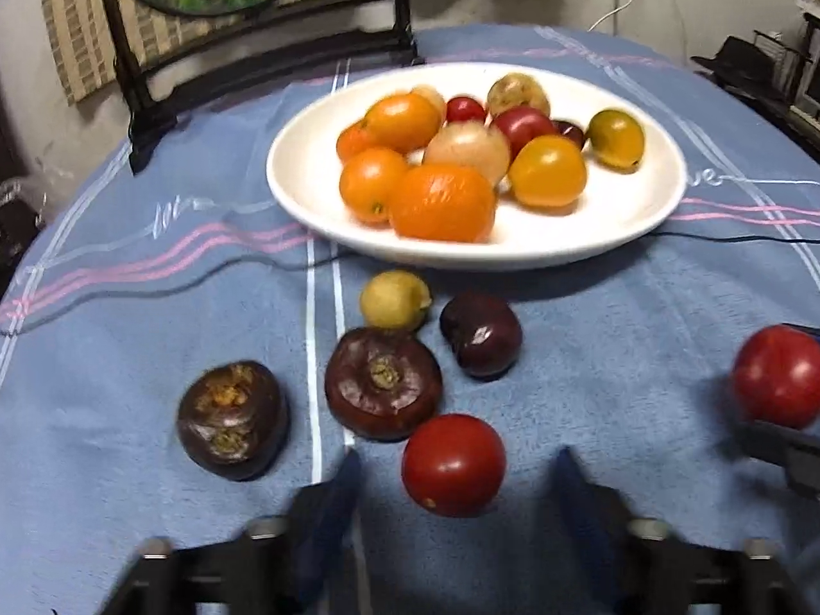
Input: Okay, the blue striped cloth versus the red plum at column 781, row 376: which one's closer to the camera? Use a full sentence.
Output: Of the blue striped cloth and the red plum at column 781, row 376, the lower depth value goes to the red plum.
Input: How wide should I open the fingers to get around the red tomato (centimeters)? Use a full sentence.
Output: A gripper closing on the red tomato needs an opening of about 3.0 cm.
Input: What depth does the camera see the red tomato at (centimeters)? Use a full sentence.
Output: The distance from the camera to the red tomato is 10.8 cm.
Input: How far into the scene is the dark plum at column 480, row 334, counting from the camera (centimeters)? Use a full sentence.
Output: The dark plum at column 480, row 334 appears at a camera distance of 13.9 cm.
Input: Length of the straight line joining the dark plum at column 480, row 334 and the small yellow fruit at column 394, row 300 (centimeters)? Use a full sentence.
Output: The Euclidean distance from the dark plum at column 480, row 334 to the small yellow fruit measures 3.7 cm.
